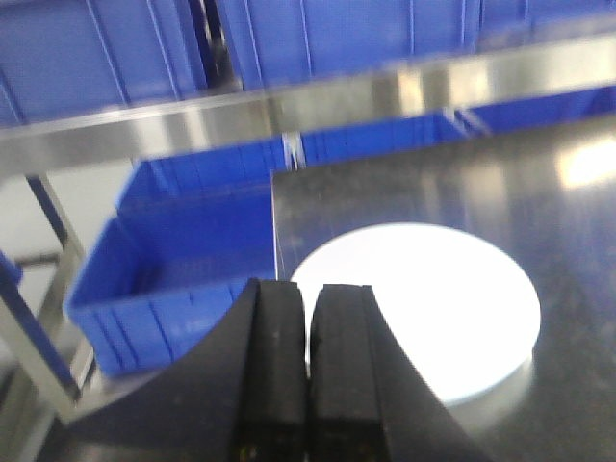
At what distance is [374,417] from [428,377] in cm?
26.8

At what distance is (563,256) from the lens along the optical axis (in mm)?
398

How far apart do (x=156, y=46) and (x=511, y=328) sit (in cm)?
48.3

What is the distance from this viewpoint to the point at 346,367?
8.5 cm

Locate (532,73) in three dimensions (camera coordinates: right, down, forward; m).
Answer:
(0.281, -0.164, 0.566)

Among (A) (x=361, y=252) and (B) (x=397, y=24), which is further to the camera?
(B) (x=397, y=24)

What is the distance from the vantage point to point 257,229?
112.4 centimetres

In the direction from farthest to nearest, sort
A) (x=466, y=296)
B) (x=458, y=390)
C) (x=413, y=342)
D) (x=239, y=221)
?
(x=239, y=221) → (x=466, y=296) → (x=413, y=342) → (x=458, y=390)

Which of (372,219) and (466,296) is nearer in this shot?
(466,296)

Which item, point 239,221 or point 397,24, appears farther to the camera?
point 239,221

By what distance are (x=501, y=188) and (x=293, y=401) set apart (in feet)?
1.544

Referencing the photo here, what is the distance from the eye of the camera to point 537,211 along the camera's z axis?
453mm

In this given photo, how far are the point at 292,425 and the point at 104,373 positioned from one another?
0.919 meters

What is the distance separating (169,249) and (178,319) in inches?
13.10

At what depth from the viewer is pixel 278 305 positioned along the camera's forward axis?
4.18 inches

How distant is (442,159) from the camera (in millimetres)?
560

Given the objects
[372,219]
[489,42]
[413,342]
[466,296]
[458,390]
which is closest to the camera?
[458,390]

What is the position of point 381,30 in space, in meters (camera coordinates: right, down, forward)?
(0.106, -0.225, 0.590)

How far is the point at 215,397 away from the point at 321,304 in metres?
0.038

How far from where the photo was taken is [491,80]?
567 millimetres

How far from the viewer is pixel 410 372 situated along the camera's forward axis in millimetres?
84

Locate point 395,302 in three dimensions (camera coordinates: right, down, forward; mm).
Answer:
(79, 74, 381)

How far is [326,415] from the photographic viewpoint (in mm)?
75
